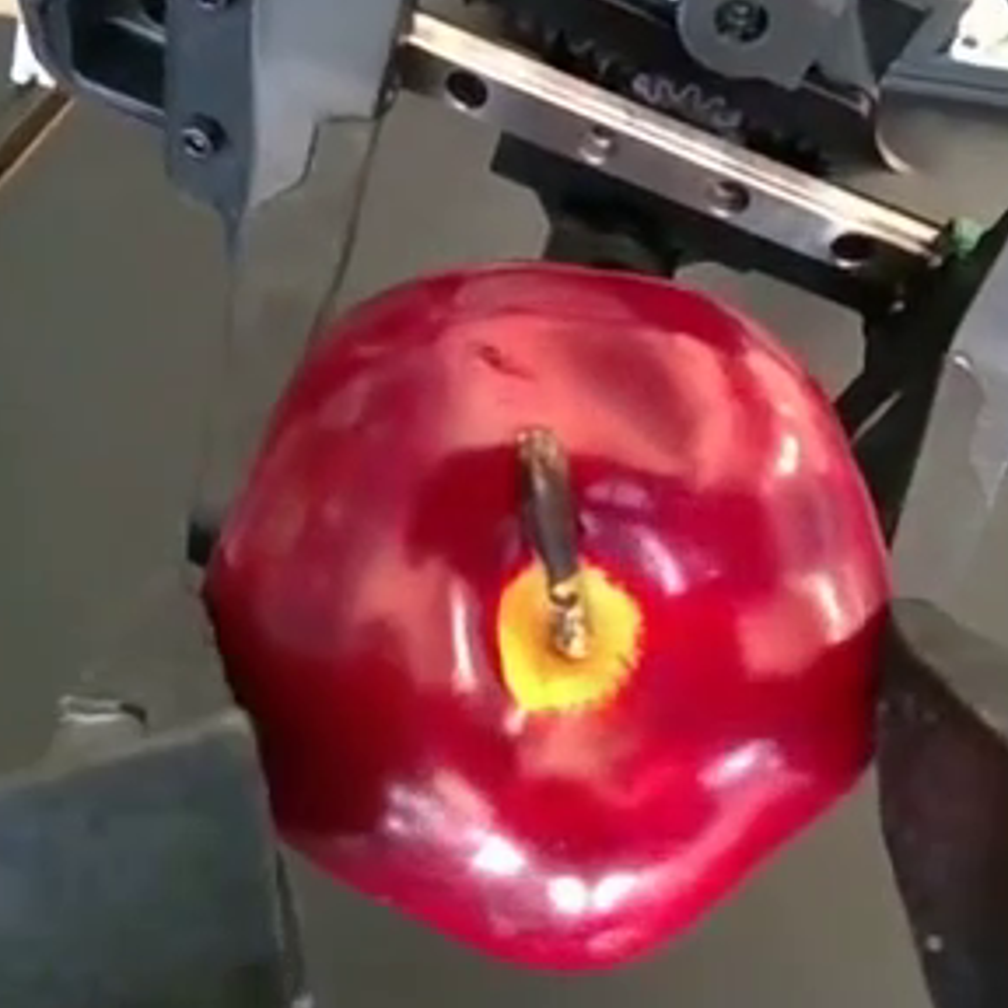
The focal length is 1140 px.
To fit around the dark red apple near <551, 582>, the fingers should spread 6cm.
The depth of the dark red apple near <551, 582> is 9cm.
